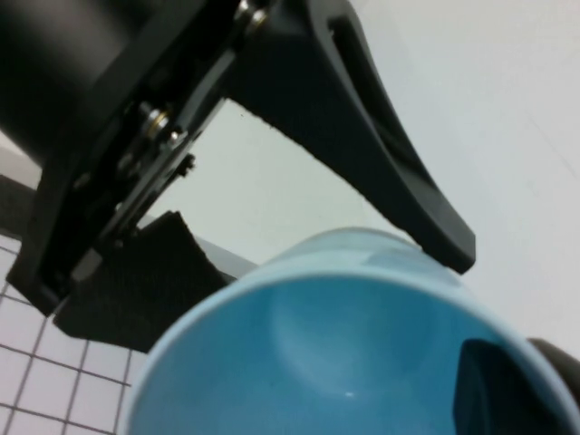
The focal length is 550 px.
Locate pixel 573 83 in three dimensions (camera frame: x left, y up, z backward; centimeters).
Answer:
(-31.0, 14.9, -58.9)

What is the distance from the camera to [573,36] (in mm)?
609

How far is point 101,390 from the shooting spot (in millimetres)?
467

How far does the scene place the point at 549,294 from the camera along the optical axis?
0.53 m

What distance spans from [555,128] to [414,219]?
534 mm

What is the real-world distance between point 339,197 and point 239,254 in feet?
0.63

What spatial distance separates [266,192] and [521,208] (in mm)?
285

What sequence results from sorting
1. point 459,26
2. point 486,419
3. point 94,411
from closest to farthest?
point 486,419, point 94,411, point 459,26

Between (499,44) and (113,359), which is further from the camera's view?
(499,44)

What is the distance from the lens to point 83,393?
45.6 centimetres

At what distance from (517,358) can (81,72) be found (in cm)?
9.8

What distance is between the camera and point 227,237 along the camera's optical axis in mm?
601

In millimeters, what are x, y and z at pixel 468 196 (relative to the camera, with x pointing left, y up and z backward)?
(-221, 32, -652)

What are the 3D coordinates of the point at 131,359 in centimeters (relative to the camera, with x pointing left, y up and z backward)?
(13.8, -12.5, -50.4)

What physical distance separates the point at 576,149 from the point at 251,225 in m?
0.35

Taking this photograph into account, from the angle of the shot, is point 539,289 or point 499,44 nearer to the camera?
point 539,289

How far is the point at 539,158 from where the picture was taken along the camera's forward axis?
58.9cm

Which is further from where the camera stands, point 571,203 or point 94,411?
point 571,203

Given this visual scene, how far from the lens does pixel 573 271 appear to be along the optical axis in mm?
521

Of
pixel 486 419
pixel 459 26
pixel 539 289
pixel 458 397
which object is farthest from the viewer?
pixel 459 26

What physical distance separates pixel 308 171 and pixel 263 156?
0.07 meters

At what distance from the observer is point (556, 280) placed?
1.744ft

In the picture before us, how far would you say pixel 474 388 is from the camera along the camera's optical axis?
100 millimetres
